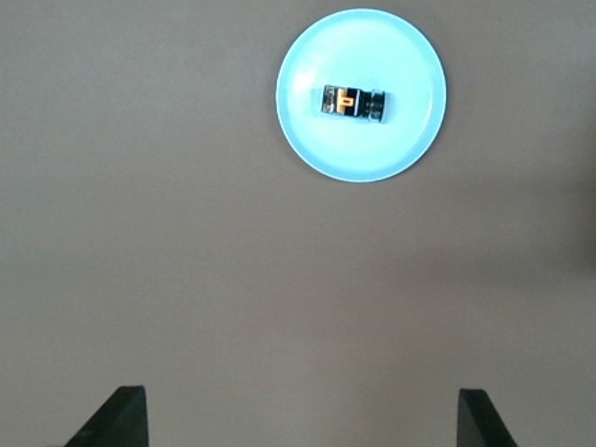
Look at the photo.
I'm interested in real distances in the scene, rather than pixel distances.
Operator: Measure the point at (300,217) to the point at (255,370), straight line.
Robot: Approx. 204 millimeters.
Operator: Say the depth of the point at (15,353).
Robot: Approx. 708 millimeters.
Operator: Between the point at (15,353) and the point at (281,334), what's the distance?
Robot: Approx. 350 millimeters.
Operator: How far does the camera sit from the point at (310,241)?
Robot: Approx. 628 millimeters.
